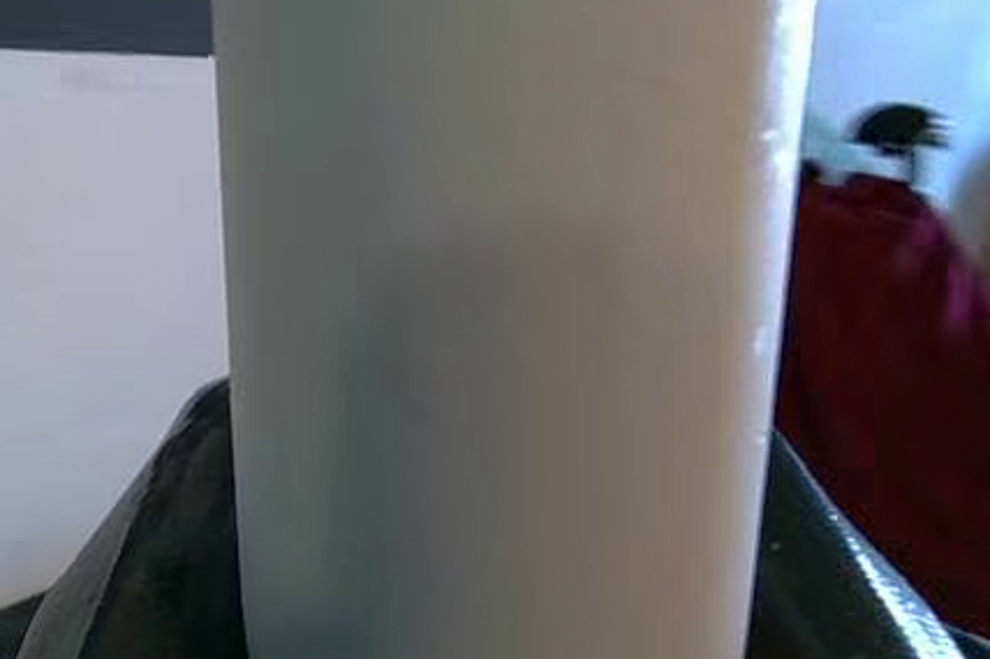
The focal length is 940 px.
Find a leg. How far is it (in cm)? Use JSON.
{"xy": [507, 331], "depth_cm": 5.4}
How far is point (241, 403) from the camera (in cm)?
6.2
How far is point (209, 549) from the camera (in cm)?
6.6
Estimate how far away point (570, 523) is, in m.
0.054
